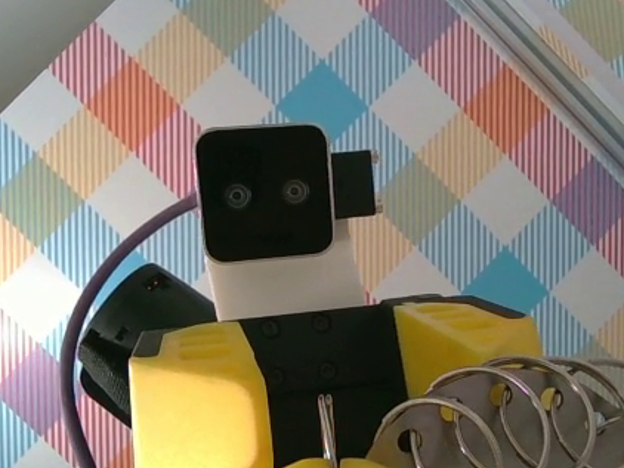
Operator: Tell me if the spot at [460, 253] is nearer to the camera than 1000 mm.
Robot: yes
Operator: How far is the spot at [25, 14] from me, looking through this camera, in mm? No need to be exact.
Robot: 2348 mm
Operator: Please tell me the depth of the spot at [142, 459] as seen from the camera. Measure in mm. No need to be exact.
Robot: 110 mm
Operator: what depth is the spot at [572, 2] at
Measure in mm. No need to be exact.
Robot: 665 mm
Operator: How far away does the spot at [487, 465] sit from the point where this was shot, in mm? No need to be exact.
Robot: 120 mm
